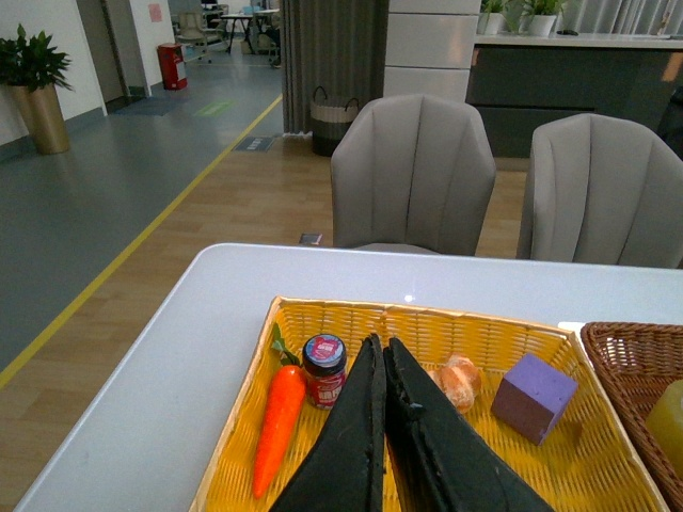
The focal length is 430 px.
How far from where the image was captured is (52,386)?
4.644 feet

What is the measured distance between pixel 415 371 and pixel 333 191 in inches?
39.31

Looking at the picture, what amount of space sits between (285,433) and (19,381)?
1.45 m

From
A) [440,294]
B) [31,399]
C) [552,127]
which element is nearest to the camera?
[440,294]

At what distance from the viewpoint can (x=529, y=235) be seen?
988mm

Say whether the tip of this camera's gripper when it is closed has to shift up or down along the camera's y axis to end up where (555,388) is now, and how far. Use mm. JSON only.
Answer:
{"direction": "down", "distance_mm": 110}

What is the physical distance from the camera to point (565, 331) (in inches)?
20.70

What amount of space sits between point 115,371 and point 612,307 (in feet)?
2.43

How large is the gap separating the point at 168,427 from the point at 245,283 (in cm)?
29.5

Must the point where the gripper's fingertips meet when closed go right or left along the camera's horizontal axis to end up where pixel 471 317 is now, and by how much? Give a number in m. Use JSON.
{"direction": "right", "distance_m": 0.155}

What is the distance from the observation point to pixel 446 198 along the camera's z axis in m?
1.04

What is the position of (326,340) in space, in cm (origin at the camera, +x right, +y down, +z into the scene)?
(-1.6, 8.6, 46.0)

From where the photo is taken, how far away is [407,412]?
7.4cm

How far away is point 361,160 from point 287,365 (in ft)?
2.17

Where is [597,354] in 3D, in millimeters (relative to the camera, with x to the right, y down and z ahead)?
(294, 107, 484)

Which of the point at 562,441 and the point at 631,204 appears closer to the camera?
the point at 562,441

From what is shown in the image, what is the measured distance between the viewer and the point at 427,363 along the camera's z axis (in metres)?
0.55

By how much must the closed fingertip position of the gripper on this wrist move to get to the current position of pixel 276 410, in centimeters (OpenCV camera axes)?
(-7.6, 13.5, 34.6)

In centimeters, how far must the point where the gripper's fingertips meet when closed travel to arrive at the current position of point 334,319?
44.8

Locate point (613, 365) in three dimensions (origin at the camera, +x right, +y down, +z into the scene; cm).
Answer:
(34.3, 13.1, 53.1)

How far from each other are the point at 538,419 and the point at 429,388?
42.1 centimetres

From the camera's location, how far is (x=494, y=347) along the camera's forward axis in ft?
1.76

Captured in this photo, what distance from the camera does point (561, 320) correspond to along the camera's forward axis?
0.64 meters

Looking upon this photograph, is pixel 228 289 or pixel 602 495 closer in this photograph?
pixel 602 495

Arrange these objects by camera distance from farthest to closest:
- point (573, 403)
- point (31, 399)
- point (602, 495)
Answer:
point (31, 399), point (573, 403), point (602, 495)

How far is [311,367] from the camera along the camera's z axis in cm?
44.3

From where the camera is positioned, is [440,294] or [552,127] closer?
[440,294]
